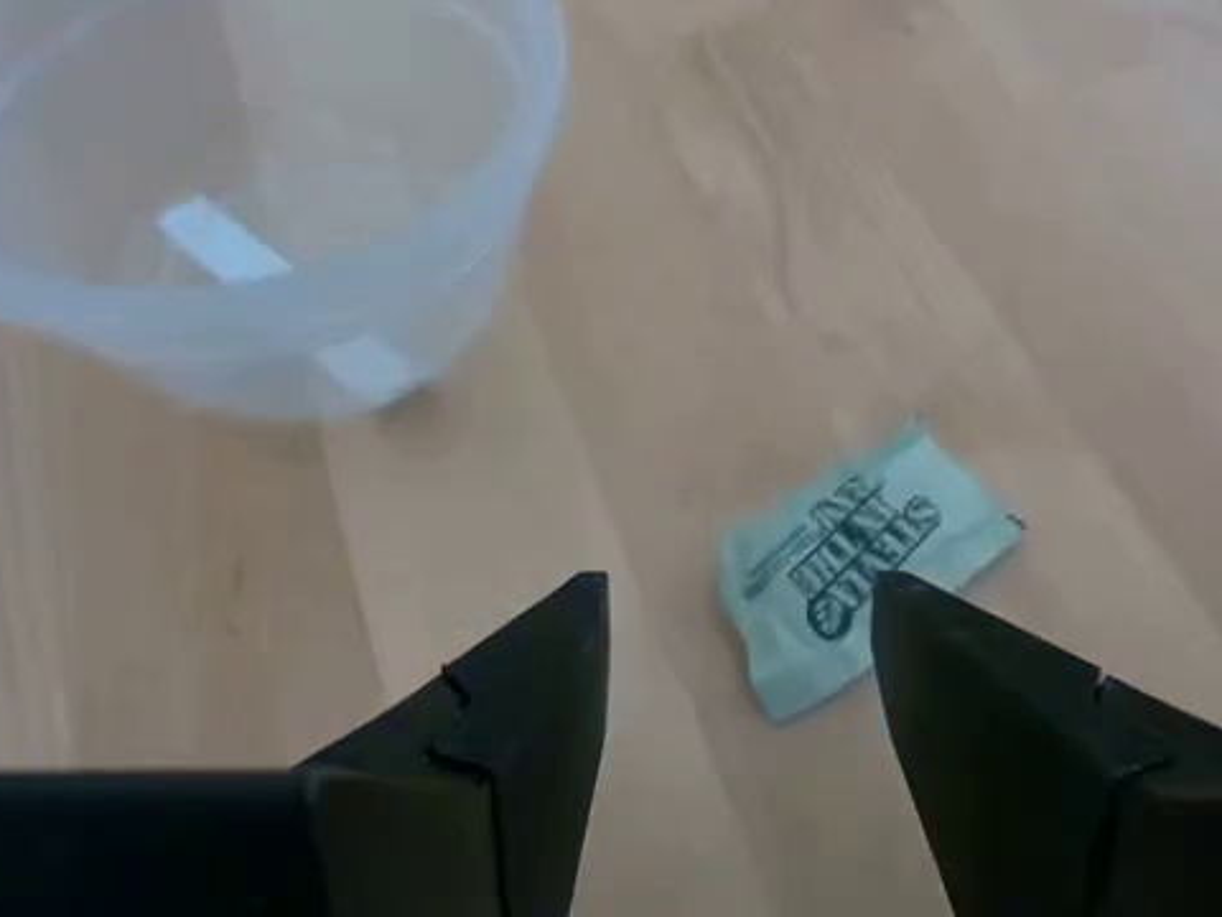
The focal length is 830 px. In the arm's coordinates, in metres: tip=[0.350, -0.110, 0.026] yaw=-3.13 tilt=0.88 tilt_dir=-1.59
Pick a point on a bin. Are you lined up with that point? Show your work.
Bin: pixel (210, 192)
Going straight down, the gripper lands at: (713, 675)
Gap right in the picture ≈ -0.111 m
Gap up in the picture ≈ 0.105 m
Picture right, in the arm's axes = (cos(yaw), sin(yaw)) = (cos(-3.13), sin(-3.13)) = (-1.000, -0.012)
Picture up, in the arm's axes = (-sin(yaw), cos(yaw)) = (0.012, -1.000)
Move = gap right × picture right + gap up × picture up = -0.111 × (-1.000, -0.012) + 0.105 × (0.012, -1.000) = (0.112, -0.104) m
New position = tip + move = (0.350, -0.110) + (0.112, -0.104) = (0.462, -0.214) m
Length of the move = √(0.112² + (-0.104)²) = 0.153 m
Lined up (within 0.02 m)? 0.153 ≥ 0.02, so no
